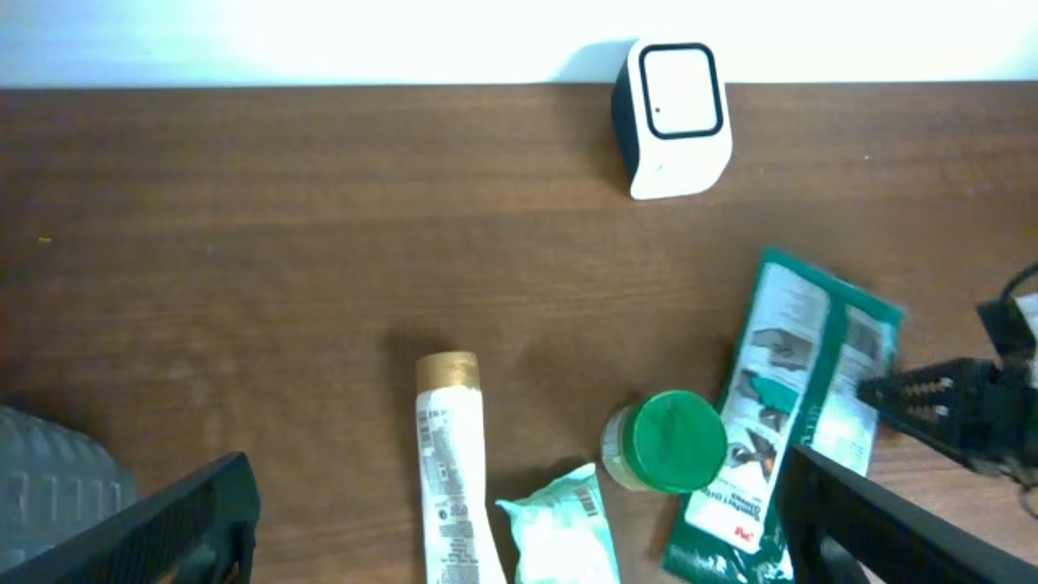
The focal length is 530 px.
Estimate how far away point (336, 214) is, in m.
0.467
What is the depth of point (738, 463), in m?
0.419
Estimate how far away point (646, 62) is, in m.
0.460
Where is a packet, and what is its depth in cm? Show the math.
Position in the image: (560, 526)
Edge pixels: (516, 543), (606, 522)
Span in the image = √((606 − 516)² + (543 − 522)²) = 92 px
Physical span ≈ 6.5 cm
Distance = focal length × physical span / span in the image = 530 × 6.5 / 92 = 37.4 cm
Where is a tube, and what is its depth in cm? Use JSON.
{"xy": [463, 560], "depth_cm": 35.0}
